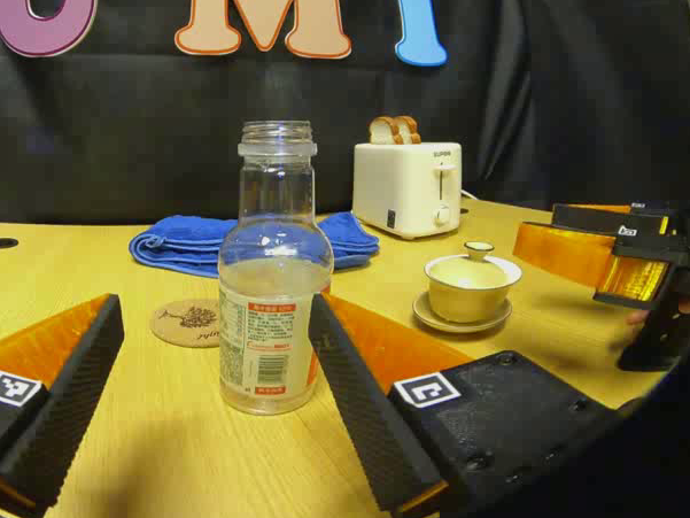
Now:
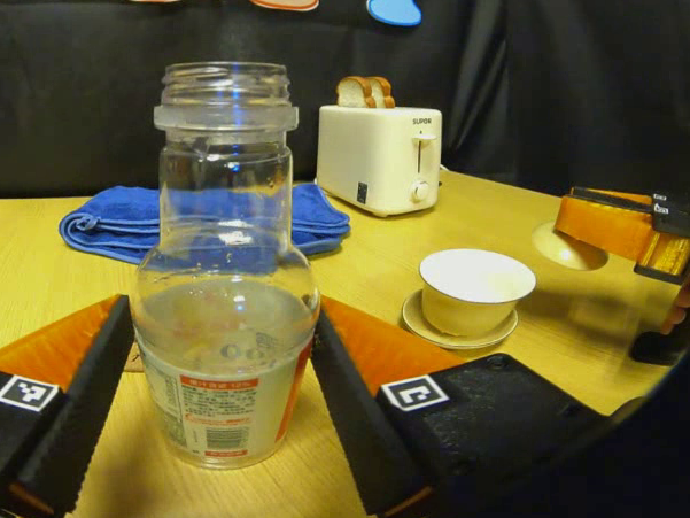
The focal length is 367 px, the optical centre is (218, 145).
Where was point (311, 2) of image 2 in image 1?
[344, 50]
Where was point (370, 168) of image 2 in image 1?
[398, 197]
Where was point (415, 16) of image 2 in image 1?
[440, 56]
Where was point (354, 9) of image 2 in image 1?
[383, 53]
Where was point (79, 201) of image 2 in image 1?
[144, 227]
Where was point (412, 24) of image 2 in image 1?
[438, 64]
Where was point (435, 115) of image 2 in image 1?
[455, 147]
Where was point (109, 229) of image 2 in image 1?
[173, 247]
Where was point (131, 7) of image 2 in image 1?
[188, 59]
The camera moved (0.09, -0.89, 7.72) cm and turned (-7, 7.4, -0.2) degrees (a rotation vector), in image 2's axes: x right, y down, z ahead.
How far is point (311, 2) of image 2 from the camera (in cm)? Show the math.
Same point in image 1: (344, 50)
Lens distortion: too large to triangulate
Depth ≈ 56.3 cm
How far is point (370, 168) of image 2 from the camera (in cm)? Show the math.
Same point in image 1: (398, 197)
Lens distortion: too large to triangulate
Depth ≈ 46.5 cm
